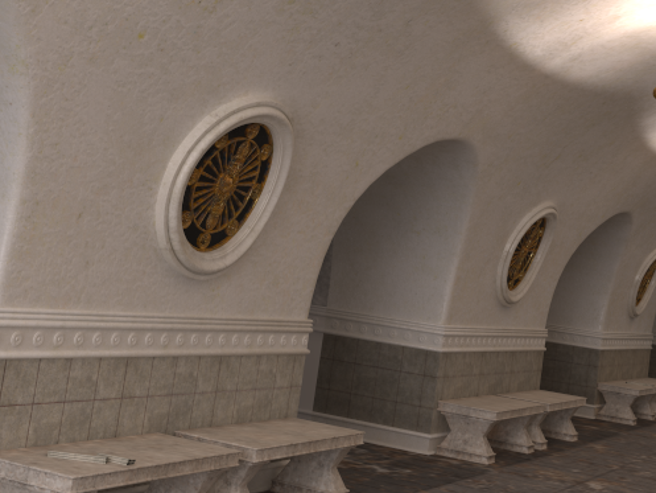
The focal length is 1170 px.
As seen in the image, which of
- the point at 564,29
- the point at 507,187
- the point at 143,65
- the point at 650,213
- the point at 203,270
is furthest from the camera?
the point at 650,213

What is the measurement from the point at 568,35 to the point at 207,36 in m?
3.62

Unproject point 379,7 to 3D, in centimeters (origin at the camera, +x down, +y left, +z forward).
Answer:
(-151, -32, 731)

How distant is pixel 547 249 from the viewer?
13.2 m

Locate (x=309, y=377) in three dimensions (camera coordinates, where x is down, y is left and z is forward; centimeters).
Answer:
(131, 18, 1198)

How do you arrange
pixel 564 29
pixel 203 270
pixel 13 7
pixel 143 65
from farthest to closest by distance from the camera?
1. pixel 564 29
2. pixel 203 270
3. pixel 143 65
4. pixel 13 7

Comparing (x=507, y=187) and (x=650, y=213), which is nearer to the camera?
(x=507, y=187)

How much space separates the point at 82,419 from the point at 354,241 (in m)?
5.36

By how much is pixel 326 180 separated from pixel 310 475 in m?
2.10

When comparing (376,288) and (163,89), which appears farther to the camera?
(376,288)

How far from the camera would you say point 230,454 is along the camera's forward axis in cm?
703

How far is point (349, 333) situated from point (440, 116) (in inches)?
128

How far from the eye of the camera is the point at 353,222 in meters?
11.7

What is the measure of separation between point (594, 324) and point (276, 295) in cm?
925

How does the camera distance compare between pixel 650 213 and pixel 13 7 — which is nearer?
pixel 13 7

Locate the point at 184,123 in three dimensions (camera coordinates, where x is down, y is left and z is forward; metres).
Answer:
(-0.71, 0.83, 6.84)

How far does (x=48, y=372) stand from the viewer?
647 cm

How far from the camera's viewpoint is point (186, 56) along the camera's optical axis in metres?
6.48

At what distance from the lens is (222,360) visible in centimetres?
797

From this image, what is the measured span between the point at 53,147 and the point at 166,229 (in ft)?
3.73

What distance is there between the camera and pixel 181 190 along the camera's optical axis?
22.8 ft

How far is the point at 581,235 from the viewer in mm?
14241

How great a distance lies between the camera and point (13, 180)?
5.99 metres
